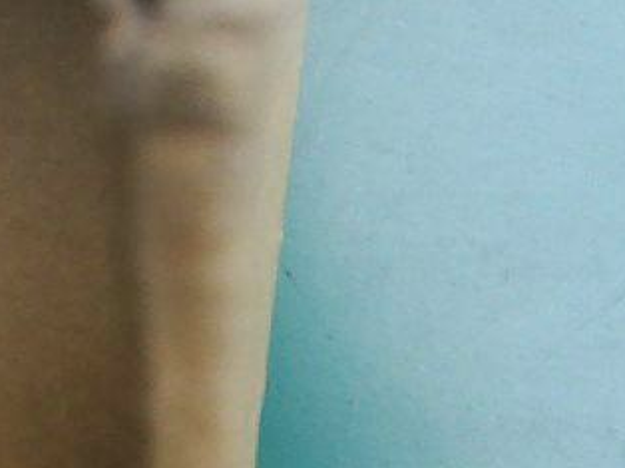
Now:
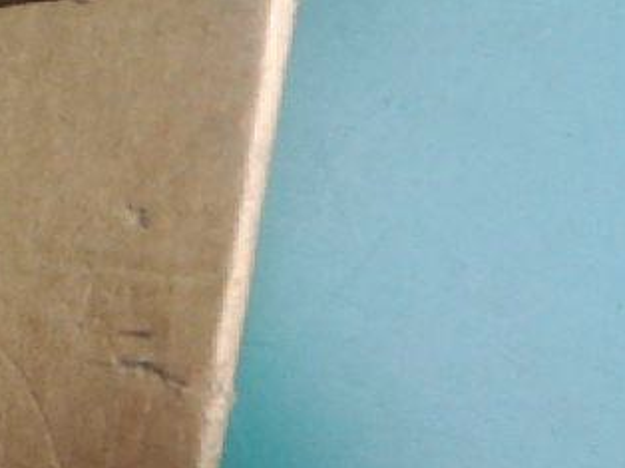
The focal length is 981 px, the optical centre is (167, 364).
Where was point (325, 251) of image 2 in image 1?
[322, 0]
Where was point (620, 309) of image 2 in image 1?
out of view
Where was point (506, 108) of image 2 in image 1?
out of view
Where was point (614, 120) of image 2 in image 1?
out of view
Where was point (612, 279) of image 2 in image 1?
out of view
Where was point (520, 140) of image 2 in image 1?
out of view
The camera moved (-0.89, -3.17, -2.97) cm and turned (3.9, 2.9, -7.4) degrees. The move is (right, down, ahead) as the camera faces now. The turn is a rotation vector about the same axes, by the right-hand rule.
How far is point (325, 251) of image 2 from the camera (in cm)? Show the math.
In image 1: (322, 0)
Lens distortion: small
With the camera's turn undone = (322, 0) rotated by (-3.9, -2.9, 7.4) degrees = (309, 95)
Shift in y = 95 - 251 = -156 px
Pixels from centre = 95 - 364 = -269 px
Depth = (focal length * move down - pixels from centre * move ahead) / shift = (981 * (-3.17) - (-269) * (-2.97)) / (-156) = (-3109.77 - 798.93) / (-156) = -3908.7 / (-156) = 25.1 cm
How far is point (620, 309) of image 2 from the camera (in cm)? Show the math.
In image 1: out of view, so can't triangulate
Estimated depth ~ 24.8 cm
